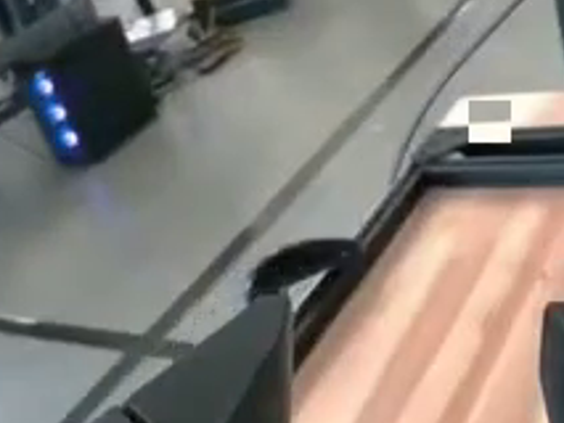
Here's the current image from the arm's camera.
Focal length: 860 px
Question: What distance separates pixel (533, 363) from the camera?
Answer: I'd estimate 0.56 meters.

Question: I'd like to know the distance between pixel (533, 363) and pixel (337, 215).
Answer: It's about 2.22 meters.

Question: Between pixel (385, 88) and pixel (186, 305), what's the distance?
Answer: It's about 1.46 meters.

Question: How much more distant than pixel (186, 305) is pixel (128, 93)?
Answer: Depth difference is 1.40 meters.

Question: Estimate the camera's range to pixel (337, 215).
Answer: 2.78 meters.

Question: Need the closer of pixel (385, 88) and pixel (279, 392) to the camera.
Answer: Pixel (279, 392) is nearer.

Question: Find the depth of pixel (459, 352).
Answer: 0.59 meters.

